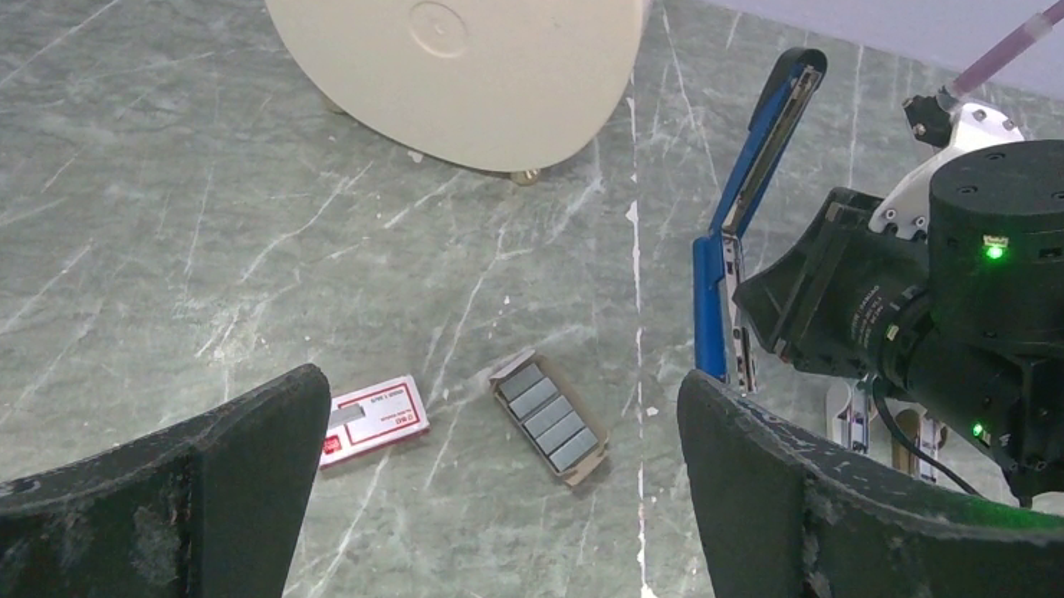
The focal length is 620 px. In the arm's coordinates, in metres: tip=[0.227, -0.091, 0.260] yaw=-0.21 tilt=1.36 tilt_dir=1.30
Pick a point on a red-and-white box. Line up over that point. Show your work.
Red-and-white box: pixel (377, 417)
Going straight down, the gripper lands at: (405, 520)
Gap right in the picture ≈ -0.024 m
Gap up in the picture ≈ 0.056 m
Picture right, in the arm's axes = (cos(yaw), sin(yaw)) = (cos(-0.21), sin(-0.21)) = (0.978, -0.208)
Picture up, in the arm's axes = (-sin(yaw), cos(yaw)) = (0.208, 0.978)
Move = gap right · picture right + gap up · picture up = -0.024 · (0.978, -0.208) + 0.056 · (0.208, 0.978) = (-0.012, 0.060) m
New position = tip + move = (0.227, -0.091) + (-0.012, 0.060) = (0.215, -0.031) m
Length of the move = √((-0.012)² + 0.060²) = 0.061 m
Lined up already (within 0.02 m)? 0.061 ≥ 0.02, so no
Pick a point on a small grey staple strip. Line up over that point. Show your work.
Small grey staple strip: pixel (567, 454)
Going straight down, the gripper lands at: (405, 520)
Gap right in the picture ≈ 0.099 m
Gap up in the picture ≈ 0.045 m
Picture right, in the arm's axes = (cos(yaw), sin(yaw)) = (cos(-0.21), sin(-0.21)) = (0.978, -0.208)
Picture up, in the arm's axes = (-sin(yaw), cos(yaw)) = (0.208, 0.978)
Move = gap right · picture right + gap up · picture up = 0.099 · (0.978, -0.208) + 0.045 · (0.208, 0.978) = (0.106, 0.023) m
New position = tip + move = (0.227, -0.091) + (0.106, 0.023) = (0.333, -0.068) m
Length of the move = √(0.106² + 0.023²) = 0.108 m
Lined up already (within 0.02 m)? 0.108 ≥ 0.02, so no
